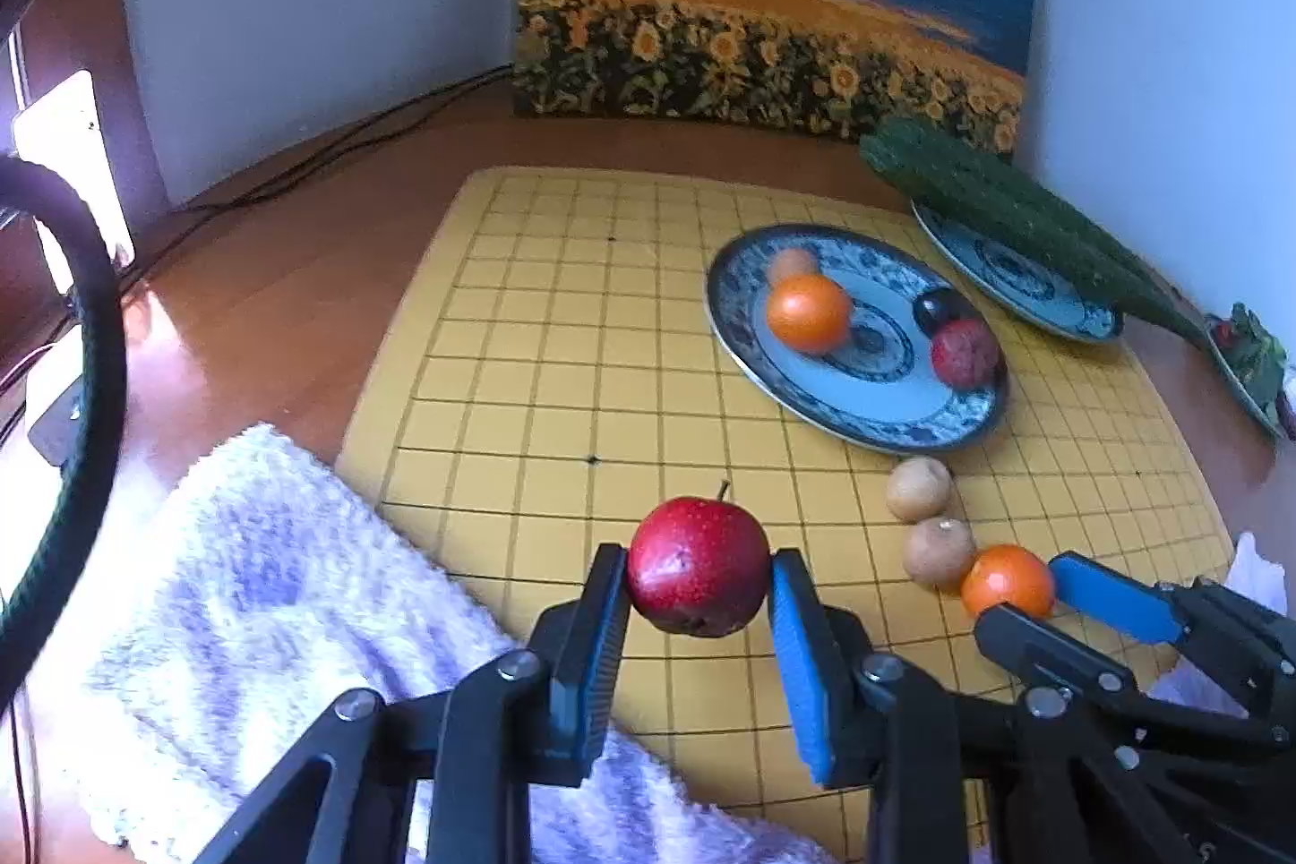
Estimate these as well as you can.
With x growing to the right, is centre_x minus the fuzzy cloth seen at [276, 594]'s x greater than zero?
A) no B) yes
B
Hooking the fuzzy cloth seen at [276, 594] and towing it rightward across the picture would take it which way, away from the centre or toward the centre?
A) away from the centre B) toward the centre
B
